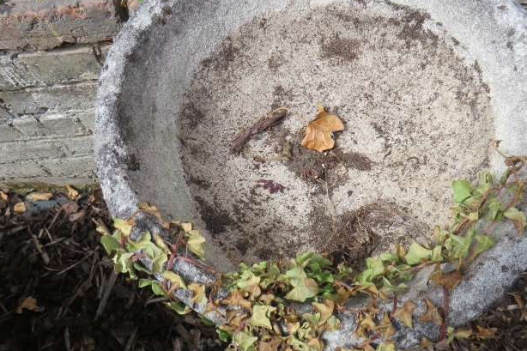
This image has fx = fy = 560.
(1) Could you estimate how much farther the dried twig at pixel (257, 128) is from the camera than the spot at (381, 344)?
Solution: Around 5 inches deeper.
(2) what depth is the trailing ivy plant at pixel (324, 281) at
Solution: Approximately 19 inches.
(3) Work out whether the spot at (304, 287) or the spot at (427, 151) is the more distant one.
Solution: The spot at (427, 151) is the more distant one.
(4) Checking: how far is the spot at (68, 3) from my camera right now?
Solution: Estimated at 26 inches.
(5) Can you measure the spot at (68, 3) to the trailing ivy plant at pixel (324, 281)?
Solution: roughly 18 inches
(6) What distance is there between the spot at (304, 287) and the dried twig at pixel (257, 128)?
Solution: It comes to 7 inches.
